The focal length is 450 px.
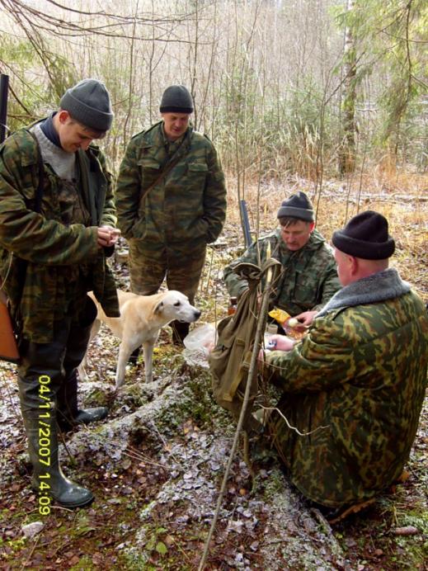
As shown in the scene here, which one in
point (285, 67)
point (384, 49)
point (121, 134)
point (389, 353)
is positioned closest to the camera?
point (389, 353)

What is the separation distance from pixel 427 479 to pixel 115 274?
5022mm

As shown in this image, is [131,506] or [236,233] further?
[236,233]

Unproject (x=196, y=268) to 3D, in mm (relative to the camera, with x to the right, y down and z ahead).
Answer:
(-182, -178, 4715)

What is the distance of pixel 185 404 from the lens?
335 cm

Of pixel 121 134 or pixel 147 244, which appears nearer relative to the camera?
pixel 147 244

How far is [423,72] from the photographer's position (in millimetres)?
7156

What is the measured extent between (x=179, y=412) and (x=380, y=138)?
6.15 metres

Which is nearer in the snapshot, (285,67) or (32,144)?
(32,144)

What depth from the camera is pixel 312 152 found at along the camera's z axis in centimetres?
884

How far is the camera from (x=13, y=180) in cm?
233

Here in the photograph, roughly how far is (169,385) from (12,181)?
1.97m

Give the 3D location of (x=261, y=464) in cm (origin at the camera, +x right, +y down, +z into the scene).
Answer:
(30, 113, 285)

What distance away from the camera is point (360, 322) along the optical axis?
2.21 meters

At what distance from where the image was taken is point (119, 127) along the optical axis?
7441 millimetres

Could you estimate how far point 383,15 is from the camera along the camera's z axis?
561 cm

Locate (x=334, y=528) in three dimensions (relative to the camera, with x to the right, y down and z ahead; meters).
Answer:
(0.68, 1.38, 2.55)

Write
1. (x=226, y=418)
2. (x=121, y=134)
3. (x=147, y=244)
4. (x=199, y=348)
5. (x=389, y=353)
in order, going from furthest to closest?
(x=121, y=134) > (x=147, y=244) > (x=199, y=348) > (x=226, y=418) > (x=389, y=353)

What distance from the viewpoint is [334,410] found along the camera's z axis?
2.38m

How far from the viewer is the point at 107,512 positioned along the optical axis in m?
2.61

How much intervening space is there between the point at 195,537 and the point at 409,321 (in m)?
1.61

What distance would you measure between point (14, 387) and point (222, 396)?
2324 millimetres

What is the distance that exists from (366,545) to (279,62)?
7.69 meters
